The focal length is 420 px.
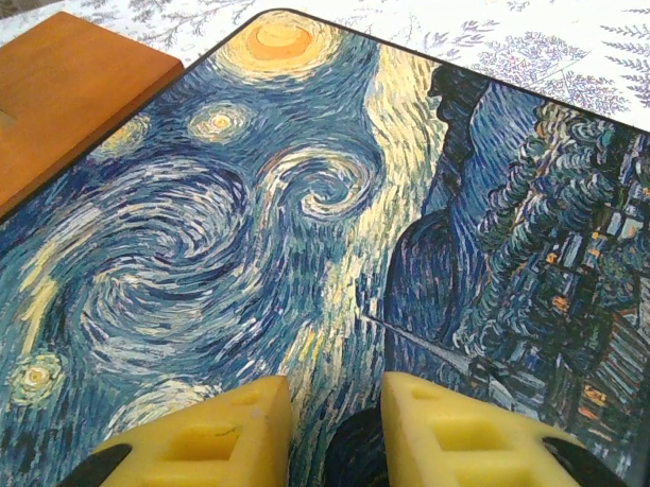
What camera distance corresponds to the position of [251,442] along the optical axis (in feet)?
0.212

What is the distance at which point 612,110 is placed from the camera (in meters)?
0.261

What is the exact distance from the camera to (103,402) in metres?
0.094

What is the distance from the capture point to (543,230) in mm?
114

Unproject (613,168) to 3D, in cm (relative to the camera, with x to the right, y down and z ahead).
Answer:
(8.7, -2.3, 12.3)

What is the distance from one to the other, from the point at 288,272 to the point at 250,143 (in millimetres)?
50

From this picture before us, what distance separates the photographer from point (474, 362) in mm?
96

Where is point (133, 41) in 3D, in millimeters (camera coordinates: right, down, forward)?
(-132, -139, 283)

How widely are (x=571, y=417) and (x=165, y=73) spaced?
0.278 m

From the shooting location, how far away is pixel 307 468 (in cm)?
8.6

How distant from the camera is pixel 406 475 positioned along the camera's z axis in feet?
0.225

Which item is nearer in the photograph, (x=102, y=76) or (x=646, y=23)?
(x=102, y=76)

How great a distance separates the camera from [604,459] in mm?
85

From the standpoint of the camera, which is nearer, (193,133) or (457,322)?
(457,322)

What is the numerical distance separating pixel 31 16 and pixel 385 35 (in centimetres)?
28.6

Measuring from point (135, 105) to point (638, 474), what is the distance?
0.933 feet

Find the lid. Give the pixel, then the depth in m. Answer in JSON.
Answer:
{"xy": [251, 257], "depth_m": 0.113}

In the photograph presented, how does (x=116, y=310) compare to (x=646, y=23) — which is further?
(x=646, y=23)
